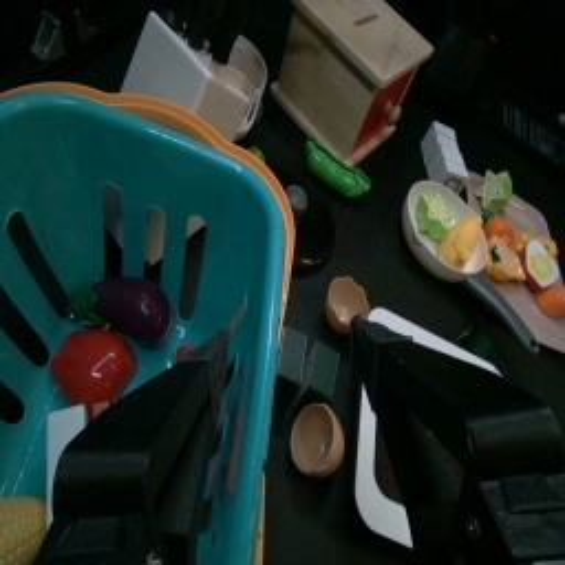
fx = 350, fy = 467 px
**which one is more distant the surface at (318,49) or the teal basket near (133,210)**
the surface at (318,49)

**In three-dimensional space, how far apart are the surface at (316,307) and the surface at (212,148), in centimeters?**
18.0 cm

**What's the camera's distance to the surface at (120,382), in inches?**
10.2 in

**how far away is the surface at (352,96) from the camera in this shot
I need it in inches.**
17.1 in

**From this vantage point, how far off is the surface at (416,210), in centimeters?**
47.0 cm

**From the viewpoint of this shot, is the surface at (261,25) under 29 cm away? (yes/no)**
no

